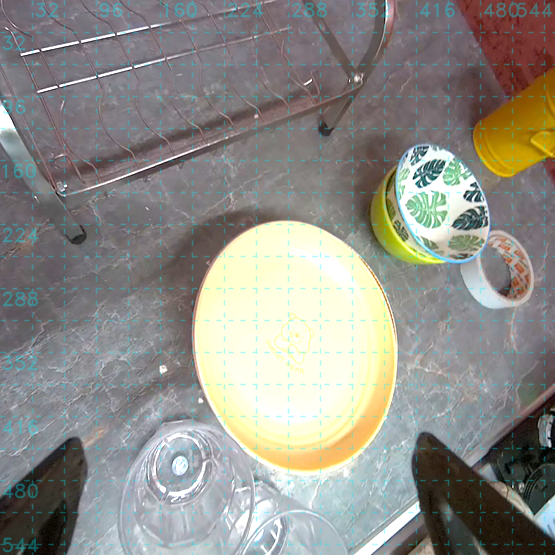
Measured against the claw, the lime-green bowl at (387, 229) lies right.
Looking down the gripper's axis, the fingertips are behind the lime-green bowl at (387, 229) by 0.26 meters.
